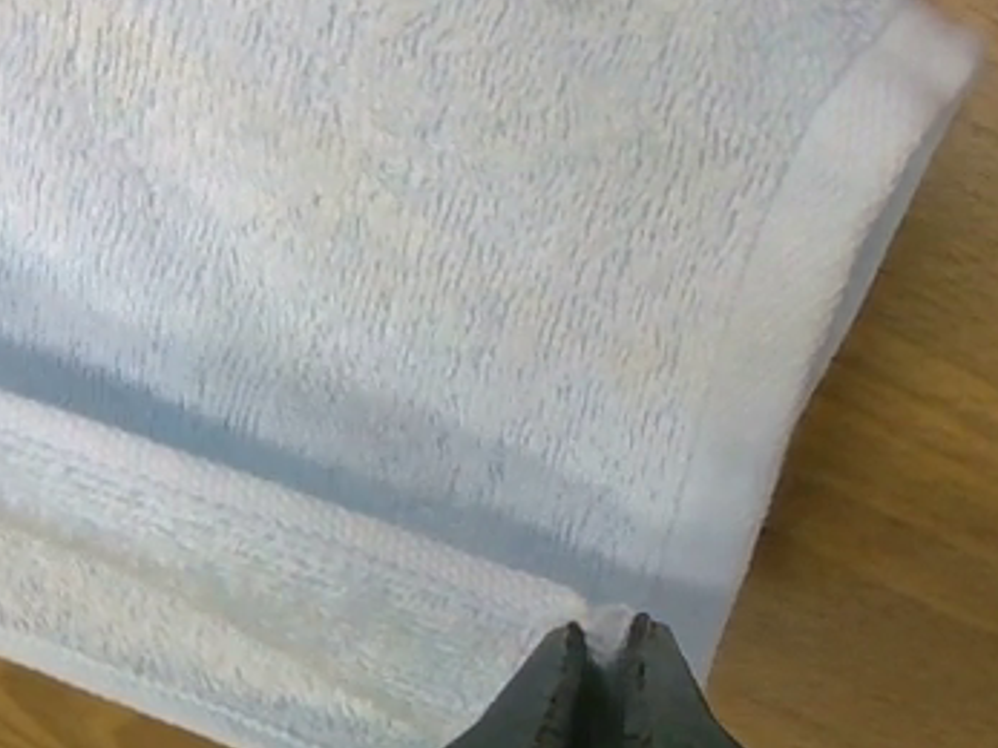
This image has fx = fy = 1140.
- the towel located at x=303, y=182 side relative to gripper (left/right): Left.
- fingertips to the towel located at x=303, y=182 along approach axis: 6 centimetres.
